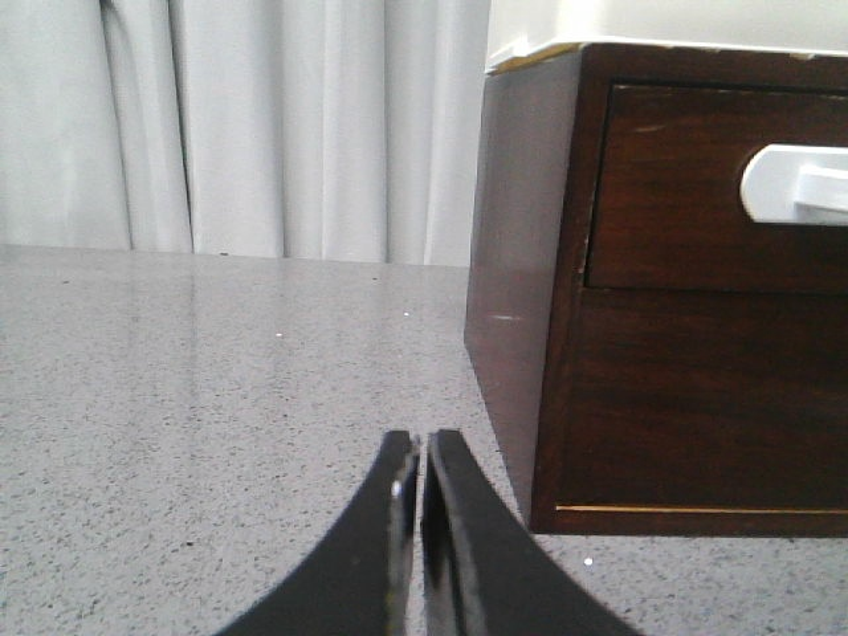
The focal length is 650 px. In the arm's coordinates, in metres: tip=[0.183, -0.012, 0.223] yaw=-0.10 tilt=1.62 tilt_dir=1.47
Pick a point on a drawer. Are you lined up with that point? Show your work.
Drawer: pixel (672, 228)
Spot straight below the gripper: below the image
Gap right in the image ≈ 0.101 m
Gap up in the image ≈ 0.154 m
Image right, in the arm's axes = (cos(yaw), sin(yaw)) = (cos(-0.10), sin(-0.10)) = (0.995, -0.100)
Image up, in the arm's axes = (-sin(yaw), cos(yaw)) = (0.100, 0.995)
Move = gap right * image right + gap up * image up = 0.101 * (0.995, -0.100) + 0.154 * (0.100, 0.995) = (0.116, 0.143) m
Target = tip + move = (0.183, -0.012) + (0.116, 0.143) = (0.299, 0.131) m
Distance to move = sqrt(0.116^2 + 0.143^2) = 0.184 m
Lined up (within 0.02 m)? 0.184 >= 0.02, so no
